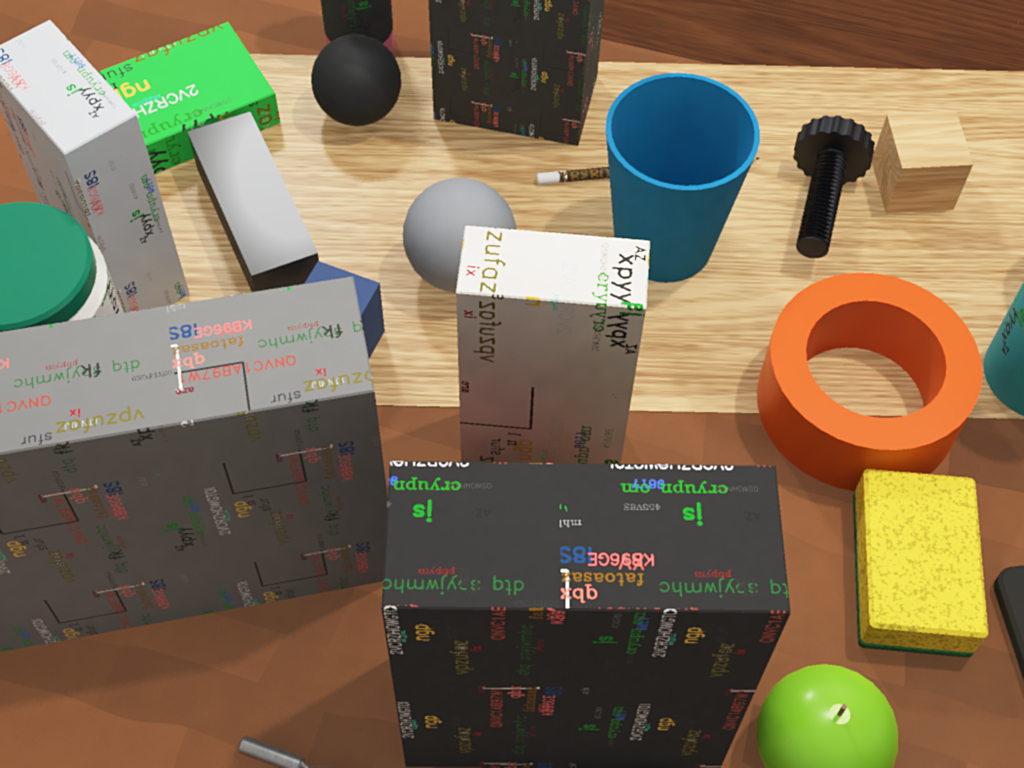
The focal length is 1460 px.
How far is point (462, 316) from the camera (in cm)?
68.0
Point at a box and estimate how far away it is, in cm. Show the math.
Pixel: (579, 610)
Opposite edges: (382, 613), (787, 618)
Apparent size = sqrt((787 - 382)^2 + (618 - 613)^2) = 405 px
True size ≈ 15.5 cm
Distance = focal length * true size / apparent size = 1460 * 15.5 / 405 = 55.9 cm
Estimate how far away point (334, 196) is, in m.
0.91
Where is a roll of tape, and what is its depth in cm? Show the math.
Pixel: (887, 332)
Opposite edges: (817, 479), (914, 284)
Apparent size = sqrt((914 - 817)^2 + (479 - 284)^2) = 218 px
True size ≈ 12.4 cm
Distance = focal length * true size / apparent size = 1460 * 12.4 / 218 = 83.0 cm
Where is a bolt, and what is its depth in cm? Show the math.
Pixel: (828, 169)
Opposite edges: (807, 257), (842, 117)
Apparent size = sqrt((842 - 807)^2 + (257 - 117)^2) = 144 px
True size ≈ 9.1 cm
Distance = focal length * true size / apparent size = 1460 * 9.1 / 144 = 92.3 cm
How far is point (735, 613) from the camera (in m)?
0.55
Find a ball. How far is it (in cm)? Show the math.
Pixel: (356, 80)
Opposite edges: (356, 34), (356, 125)
Apparent size = 125 - 34 = 91 px
True size ≈ 5.5 cm
Distance = focal length * true size / apparent size = 1460 * 5.5 / 91 = 88.2 cm
